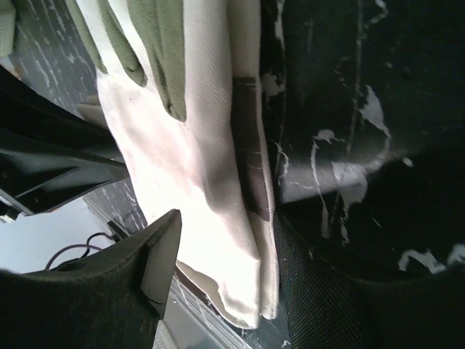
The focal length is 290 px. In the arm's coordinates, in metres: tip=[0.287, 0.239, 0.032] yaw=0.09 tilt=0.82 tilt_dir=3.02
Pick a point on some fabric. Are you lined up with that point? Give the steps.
Fabric: at (182, 163)
Spot straight below the gripper: (228, 215)
Offset right in the image ≈ -0.040 m
Offset up in the image ≈ 0.012 m
Image right, in the arm's axes = (cos(yaw), sin(yaw)) = (cos(0.09), sin(0.09)) = (0.996, 0.090)
Image up, in the arm's axes = (-sin(yaw), cos(yaw)) = (-0.090, 0.996)
Move = offset right · image right + offset up · image up = -0.040 · (0.996, 0.090) + 0.012 · (-0.090, 0.996) = (-0.041, 0.008) m
New position = tip + move = (0.287, 0.239) + (-0.041, 0.008) = (0.246, 0.247) m
Distance to move = √((-0.041)² + 0.008²) = 0.042 m
Lined up (within 0.02 m)? 0.042 ≥ 0.02, so no
